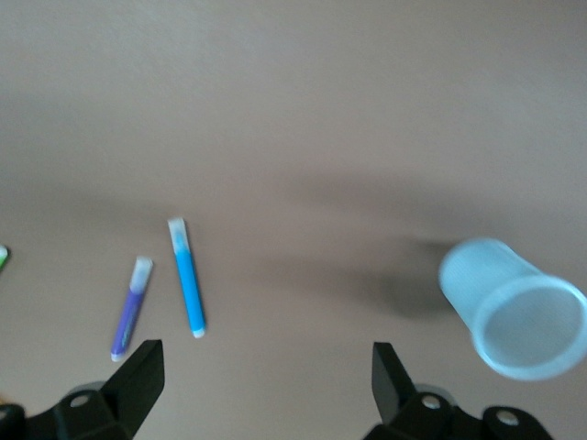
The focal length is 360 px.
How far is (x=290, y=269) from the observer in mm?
374

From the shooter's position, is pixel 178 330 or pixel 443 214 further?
pixel 178 330

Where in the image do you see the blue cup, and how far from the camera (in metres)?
[514, 309], 0.350 metres

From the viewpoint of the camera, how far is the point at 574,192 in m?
0.34

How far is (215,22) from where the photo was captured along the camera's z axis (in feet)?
1.01

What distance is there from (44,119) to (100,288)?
0.595 ft

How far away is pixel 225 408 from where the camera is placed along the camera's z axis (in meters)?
0.43

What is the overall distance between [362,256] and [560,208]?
197mm

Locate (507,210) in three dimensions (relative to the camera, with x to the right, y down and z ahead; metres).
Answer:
(0.208, -0.011, 0.346)

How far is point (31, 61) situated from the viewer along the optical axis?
0.32 meters

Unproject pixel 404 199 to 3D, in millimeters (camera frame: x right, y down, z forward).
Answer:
(106, -22, 347)

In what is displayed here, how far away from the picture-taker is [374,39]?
0.31m

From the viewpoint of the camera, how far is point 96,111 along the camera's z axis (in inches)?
13.16

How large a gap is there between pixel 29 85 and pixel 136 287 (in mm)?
218

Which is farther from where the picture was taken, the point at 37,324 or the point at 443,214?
the point at 37,324

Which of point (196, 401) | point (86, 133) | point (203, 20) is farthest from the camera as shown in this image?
point (196, 401)

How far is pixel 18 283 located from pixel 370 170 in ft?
1.32

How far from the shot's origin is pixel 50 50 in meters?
0.32
